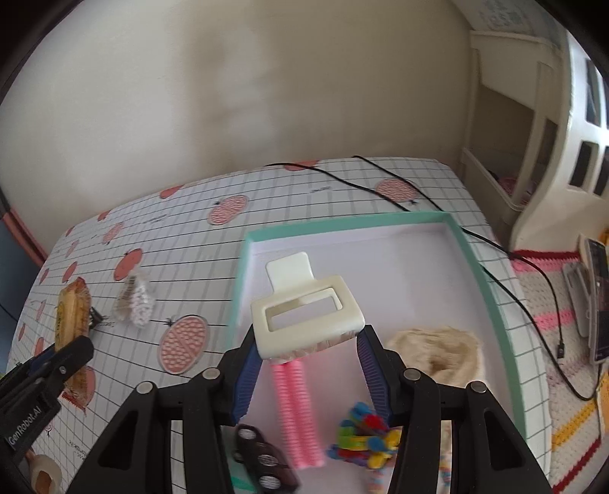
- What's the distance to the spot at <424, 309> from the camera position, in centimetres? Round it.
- Approx. 19 centimetres
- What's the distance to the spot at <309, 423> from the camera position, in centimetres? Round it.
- Approx. 13 centimetres
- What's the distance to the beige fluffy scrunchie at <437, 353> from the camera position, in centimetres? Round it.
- Approx. 14 centimetres
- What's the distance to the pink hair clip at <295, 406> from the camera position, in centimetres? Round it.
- Approx. 14 centimetres
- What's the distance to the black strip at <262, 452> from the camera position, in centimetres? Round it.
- Approx. 12 centimetres
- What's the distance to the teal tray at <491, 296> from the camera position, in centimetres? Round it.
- Approx. 15 centimetres
